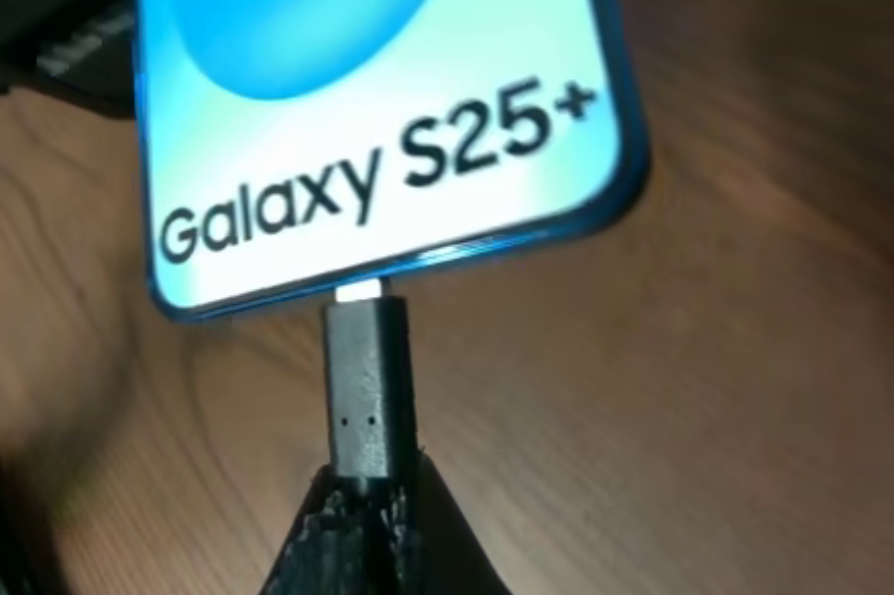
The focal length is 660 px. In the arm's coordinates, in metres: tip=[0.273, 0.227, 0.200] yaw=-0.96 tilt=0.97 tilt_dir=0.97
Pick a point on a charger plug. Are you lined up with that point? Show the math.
Charger plug: at (367, 396)
Spot straight below the gripper: (593, 569)
Gap right in the image ≈ 0.009 m, ignoring height (the point only appears left of the landing spot because of the viewpoint)
Gap up in the image ≈ 0.012 m
Image right, in the arm's axes = (cos(yaw), sin(yaw)) = (cos(-0.96), sin(-0.96)) = (0.574, -0.819)
Image up, in the arm's axes = (-sin(yaw), cos(yaw)) = (0.819, 0.574)
Move = gap right · image right + gap up · image up = 0.009 · (0.574, -0.819) + 0.012 · (0.819, 0.574) = (0.015, 0.000) m
Target = tip + move = (0.273, 0.227) + (0.015, 0.000) = (0.288, 0.227) m
Length of the move = √(0.015² + 0.000²) = 0.015 m
Lined up (within 0.02 m)? 0.015 < 0.02, so yes
